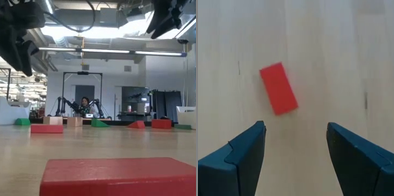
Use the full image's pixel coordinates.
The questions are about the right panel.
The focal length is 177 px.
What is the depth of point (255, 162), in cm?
8.2
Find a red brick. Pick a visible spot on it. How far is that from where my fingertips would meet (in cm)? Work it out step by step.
Where the fingertips would meet: at (297, 130), depth: about 11.0 cm
Red brick: at (278, 88), depth: about 22.5 cm
Ahead = object depth - fingertip depth = 22.5 - 11.0 = 11.5 cm
Right of the fingertips: about -1.3 cm
Down from the fingertips: about -3.4 cm
Straight-line distance = sqrt(ahead^2 + right^2 + down^2) = sqrt(11.5^2 + (-1.3)^2 + (-3.4)^2) = 12.1 cm
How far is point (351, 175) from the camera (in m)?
0.076
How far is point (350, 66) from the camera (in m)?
0.241
